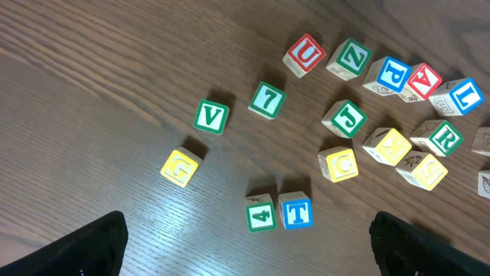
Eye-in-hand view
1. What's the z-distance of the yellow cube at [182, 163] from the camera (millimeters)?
approximately 256 mm
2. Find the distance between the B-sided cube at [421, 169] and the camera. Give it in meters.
approximately 0.264 m
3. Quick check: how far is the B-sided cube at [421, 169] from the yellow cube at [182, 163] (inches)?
approximately 10.0 in
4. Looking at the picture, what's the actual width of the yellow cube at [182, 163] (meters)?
approximately 0.030 m
